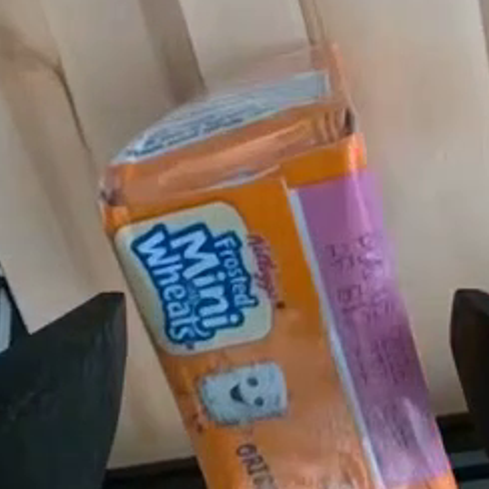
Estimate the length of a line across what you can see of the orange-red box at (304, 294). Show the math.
True size ≈ 3.8 cm
Edge pixels: (151, 336), (393, 270)
Apparent size = √((393 - 151)² + (336 - 270)²) = 251 px
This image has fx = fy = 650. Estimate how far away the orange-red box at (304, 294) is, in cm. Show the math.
Depth = focal length × true size / apparent size = 650 × 3.8 / 251 = 9.8 cm
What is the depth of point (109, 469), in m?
0.270
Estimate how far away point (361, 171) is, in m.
0.092
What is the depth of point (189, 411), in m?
0.106
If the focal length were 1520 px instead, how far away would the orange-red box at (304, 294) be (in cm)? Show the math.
Depth = focal length × true size / apparent size = 1520 × 3.8 / 251 = 23.0 cm
